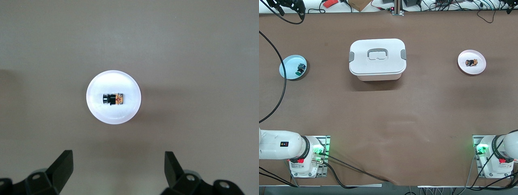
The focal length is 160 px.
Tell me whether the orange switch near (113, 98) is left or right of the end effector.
Left.
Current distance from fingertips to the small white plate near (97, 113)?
400 mm.
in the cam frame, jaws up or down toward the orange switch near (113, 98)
Up.
